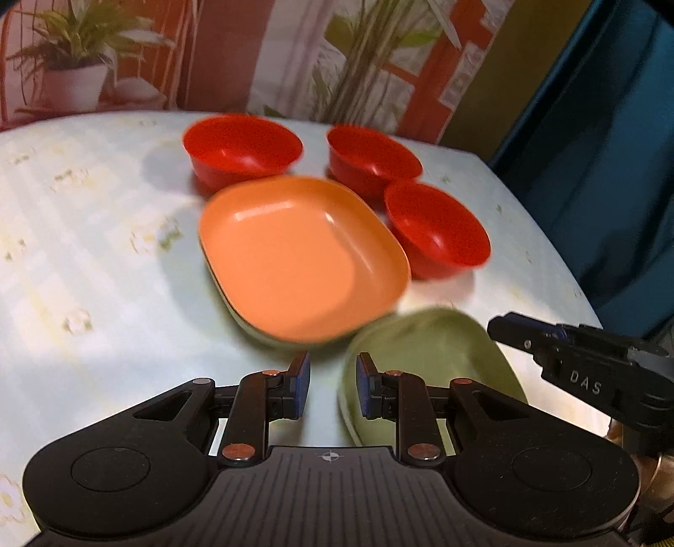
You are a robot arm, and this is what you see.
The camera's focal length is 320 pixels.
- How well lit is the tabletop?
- Well lit, with soft shadows
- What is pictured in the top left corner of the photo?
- It is a leafy green plant in a pale pot.
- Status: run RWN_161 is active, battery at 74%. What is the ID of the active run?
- The active run is RWN_161.
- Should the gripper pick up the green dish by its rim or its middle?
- Rim
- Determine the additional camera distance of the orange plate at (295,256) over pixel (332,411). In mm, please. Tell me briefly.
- 59 mm behind.
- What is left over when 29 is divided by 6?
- The remainder is 5.
